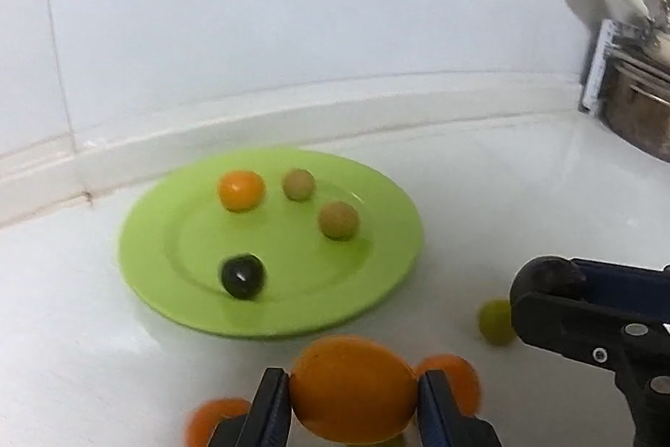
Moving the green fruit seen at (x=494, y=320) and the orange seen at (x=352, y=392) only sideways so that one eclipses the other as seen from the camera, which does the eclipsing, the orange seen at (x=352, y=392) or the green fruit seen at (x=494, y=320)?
the orange
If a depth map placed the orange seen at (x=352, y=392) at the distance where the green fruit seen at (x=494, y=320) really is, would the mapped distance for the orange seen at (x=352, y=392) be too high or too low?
too high
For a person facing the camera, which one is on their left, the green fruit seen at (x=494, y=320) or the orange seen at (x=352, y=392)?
the green fruit
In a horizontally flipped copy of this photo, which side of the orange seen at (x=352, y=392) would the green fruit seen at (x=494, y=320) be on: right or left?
left
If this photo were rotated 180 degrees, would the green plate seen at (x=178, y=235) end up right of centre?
yes
